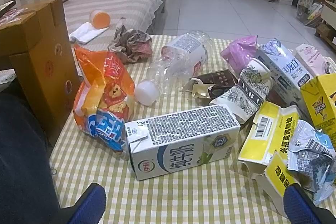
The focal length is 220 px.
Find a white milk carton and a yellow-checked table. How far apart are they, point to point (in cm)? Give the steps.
White milk carton: at (182, 140), depth ~ 20.0 cm
Yellow-checked table: at (195, 223), depth ~ 19.3 cm
Difference across the image ~ 8.0 cm
Depth difference = 20.0 - 19.3 = 0.7 cm
Total distance = sqrt(difference across the image**2 + depth difference**2) = sqrt(8.0**2 + 0.7**2) = 8.0 cm
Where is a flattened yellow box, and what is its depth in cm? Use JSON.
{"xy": [266, 134], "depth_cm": 24.4}
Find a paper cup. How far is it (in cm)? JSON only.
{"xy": [245, 95], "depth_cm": 25.5}
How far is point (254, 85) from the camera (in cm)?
27.1
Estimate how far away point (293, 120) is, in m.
0.26
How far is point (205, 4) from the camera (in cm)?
215.8
